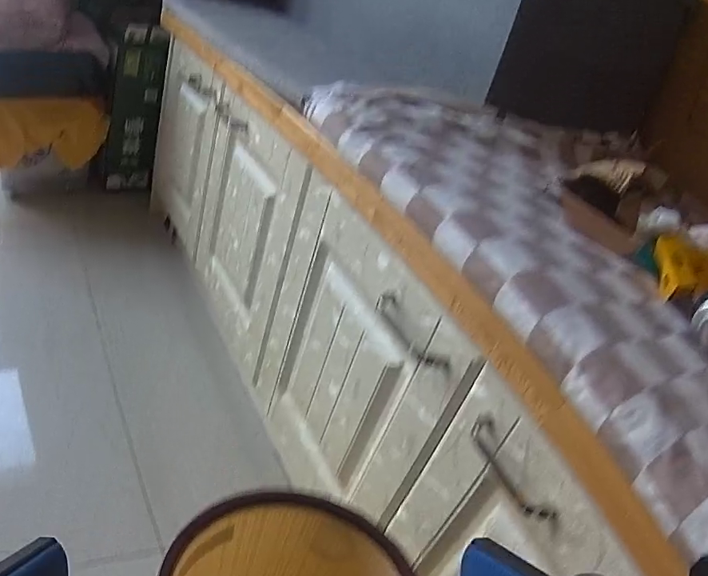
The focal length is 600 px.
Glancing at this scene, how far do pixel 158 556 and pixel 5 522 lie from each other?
224 millimetres

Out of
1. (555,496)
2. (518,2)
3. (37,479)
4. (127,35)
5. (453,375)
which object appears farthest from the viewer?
(127,35)

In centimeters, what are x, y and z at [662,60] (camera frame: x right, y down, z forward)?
(50.4, -38.8, 83.0)

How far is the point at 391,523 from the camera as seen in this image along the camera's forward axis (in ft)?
2.007

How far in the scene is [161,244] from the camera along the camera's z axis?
1314 millimetres

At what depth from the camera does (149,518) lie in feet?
2.461

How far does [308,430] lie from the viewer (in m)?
0.775

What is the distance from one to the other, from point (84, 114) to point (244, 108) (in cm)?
61.3

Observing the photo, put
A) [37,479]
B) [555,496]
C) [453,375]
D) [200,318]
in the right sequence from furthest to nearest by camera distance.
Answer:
[200,318], [37,479], [453,375], [555,496]

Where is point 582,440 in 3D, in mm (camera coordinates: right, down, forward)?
(151, 92, 360)

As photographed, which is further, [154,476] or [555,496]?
[154,476]

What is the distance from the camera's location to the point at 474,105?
0.736 m

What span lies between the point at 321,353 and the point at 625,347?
41.6 cm

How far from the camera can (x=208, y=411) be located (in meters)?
0.950

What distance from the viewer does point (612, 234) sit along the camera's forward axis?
0.530 m

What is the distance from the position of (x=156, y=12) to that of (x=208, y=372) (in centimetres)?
102.8

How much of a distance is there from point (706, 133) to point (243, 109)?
2.360ft

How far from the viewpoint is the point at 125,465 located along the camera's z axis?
2.666 feet

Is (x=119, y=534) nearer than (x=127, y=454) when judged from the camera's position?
Yes

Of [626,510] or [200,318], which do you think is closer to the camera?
[626,510]

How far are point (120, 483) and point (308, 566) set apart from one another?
34.7 cm

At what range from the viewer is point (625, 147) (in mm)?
891

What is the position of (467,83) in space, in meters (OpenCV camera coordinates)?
(0.157, -0.277, 0.763)
